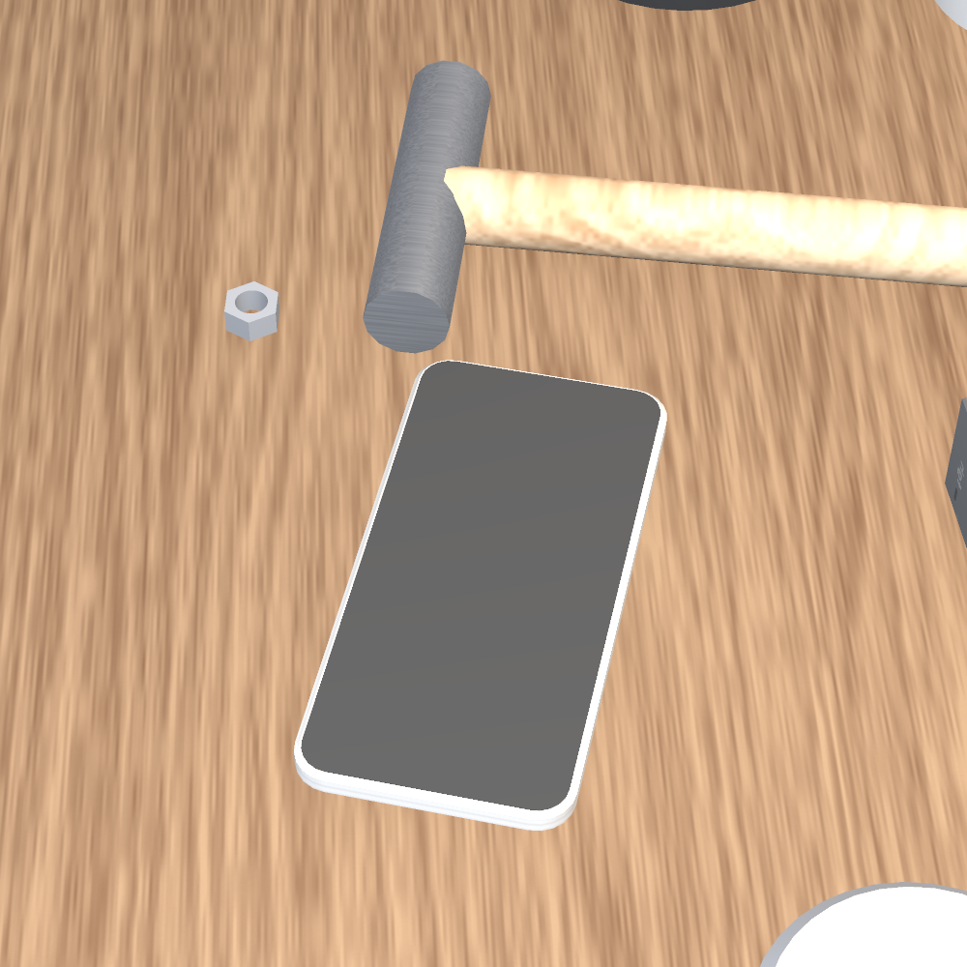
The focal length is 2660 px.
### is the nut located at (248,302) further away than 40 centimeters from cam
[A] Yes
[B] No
[A]

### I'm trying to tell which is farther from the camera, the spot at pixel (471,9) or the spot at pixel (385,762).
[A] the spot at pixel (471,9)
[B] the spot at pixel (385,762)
[A]

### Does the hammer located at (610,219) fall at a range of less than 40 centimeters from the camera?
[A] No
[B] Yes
[A]

